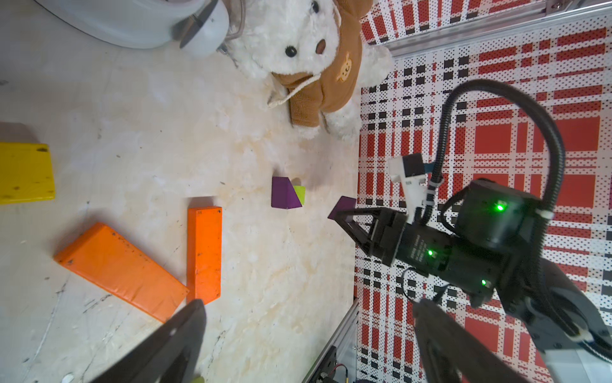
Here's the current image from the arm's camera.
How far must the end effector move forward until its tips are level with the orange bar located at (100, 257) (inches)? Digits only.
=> 1.8
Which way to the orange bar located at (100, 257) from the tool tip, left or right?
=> left
